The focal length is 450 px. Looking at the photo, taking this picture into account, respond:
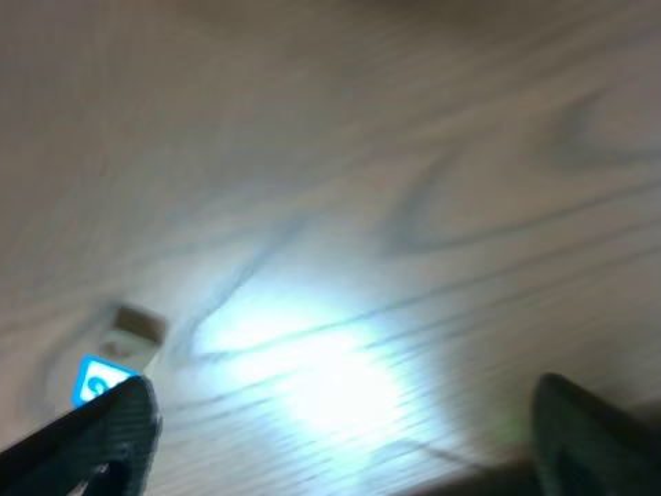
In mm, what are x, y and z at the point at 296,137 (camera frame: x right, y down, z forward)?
(-17, -55, 222)

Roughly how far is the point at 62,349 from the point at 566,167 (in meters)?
0.292

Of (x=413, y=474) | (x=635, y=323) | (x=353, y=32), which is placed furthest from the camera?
(x=413, y=474)

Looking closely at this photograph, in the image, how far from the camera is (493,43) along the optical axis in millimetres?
210

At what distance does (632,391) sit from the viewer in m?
0.260

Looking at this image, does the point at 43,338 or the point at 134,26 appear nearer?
the point at 134,26

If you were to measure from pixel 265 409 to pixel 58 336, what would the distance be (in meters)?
0.124

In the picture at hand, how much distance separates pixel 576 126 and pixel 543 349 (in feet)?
0.405

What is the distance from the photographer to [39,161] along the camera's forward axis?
22.7 centimetres

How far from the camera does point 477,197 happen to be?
23.0 cm

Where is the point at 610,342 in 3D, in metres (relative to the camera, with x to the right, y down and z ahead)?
(0.160, 0.054, 0.251)

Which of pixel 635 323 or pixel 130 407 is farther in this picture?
pixel 635 323

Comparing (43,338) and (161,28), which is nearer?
(161,28)

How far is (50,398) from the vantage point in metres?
0.264

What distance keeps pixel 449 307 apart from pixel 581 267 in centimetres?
7.4

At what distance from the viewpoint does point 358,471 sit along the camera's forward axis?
277 millimetres

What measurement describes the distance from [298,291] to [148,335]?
8.9 cm

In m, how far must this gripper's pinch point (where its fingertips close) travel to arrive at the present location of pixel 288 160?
0.154

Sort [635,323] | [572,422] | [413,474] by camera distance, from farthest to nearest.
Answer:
[413,474]
[635,323]
[572,422]

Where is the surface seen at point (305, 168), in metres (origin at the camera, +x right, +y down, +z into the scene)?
(-0.013, -0.040, 0.226)

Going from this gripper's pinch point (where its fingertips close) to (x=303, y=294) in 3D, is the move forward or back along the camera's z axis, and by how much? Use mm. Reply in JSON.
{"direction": "forward", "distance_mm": 150}

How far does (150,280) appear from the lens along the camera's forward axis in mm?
244

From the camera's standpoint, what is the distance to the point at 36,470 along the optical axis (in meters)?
0.061

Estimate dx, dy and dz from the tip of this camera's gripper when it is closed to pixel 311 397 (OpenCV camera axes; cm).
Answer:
(-1.2, 5.3, 16.8)

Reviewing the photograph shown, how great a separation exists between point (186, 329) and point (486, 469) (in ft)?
0.662

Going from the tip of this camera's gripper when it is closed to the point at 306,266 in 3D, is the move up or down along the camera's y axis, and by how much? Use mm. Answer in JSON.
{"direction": "up", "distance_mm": 24}

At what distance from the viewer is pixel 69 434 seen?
0.226 ft
